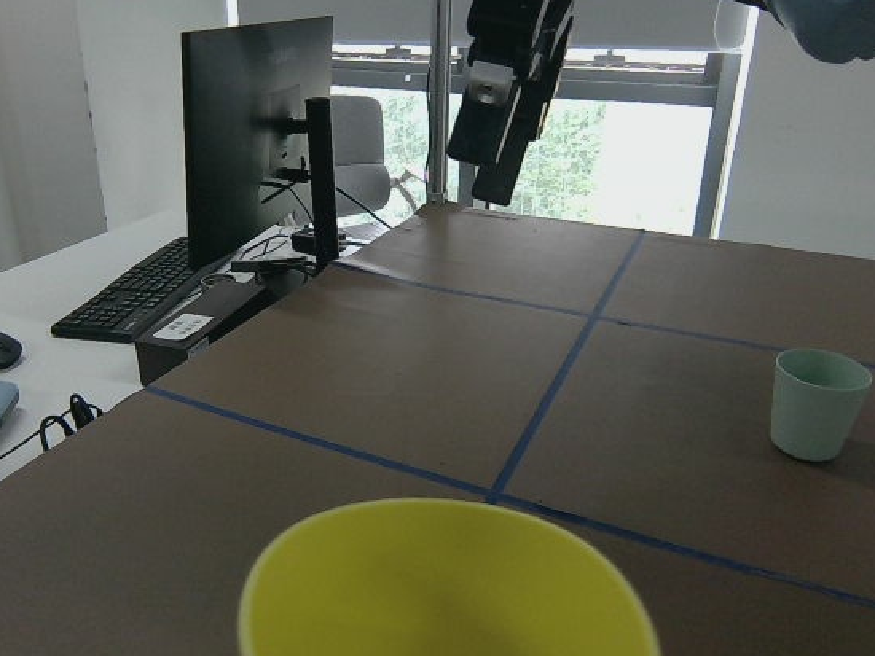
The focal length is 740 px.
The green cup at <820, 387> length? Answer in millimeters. 103 mm.
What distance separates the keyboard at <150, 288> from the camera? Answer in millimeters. 1187 mm.
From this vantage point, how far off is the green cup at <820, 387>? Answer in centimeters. 64.5 cm.
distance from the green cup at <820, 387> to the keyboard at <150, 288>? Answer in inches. 36.6 in.
